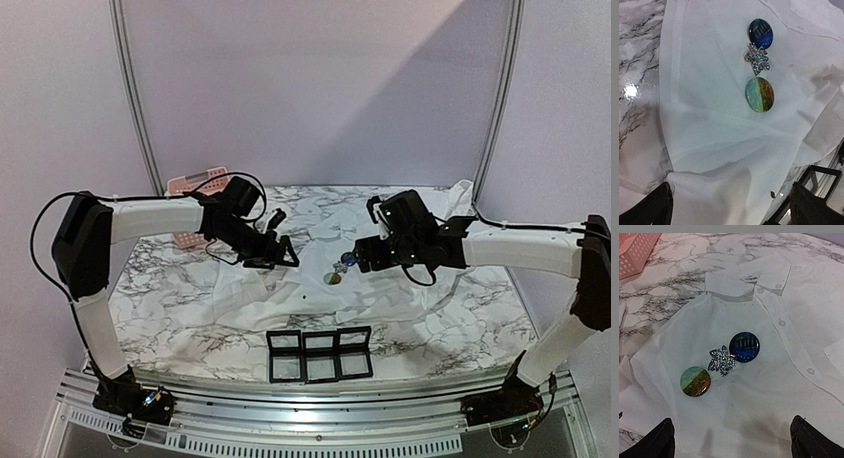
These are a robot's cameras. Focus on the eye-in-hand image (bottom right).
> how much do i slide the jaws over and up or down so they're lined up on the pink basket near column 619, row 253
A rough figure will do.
Left 246 mm, up 163 mm.
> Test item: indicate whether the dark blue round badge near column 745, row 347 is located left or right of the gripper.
Right.
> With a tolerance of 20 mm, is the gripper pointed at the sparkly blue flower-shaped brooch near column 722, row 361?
No.
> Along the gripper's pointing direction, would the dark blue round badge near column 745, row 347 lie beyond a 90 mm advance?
Yes.
